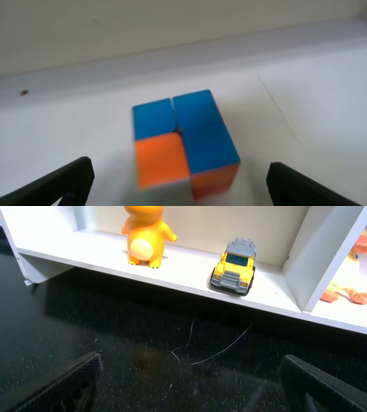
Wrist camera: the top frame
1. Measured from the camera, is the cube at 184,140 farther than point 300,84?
no
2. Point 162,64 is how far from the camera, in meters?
Depth: 0.229 meters.
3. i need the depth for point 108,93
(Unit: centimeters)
It's roughly 20.4 centimeters from the lens.
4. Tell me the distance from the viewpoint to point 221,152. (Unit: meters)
Depth: 0.098 meters.
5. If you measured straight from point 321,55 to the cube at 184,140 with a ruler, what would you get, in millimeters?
The distance is about 216 millimeters.
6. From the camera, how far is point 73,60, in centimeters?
Depth: 23.3 centimeters.
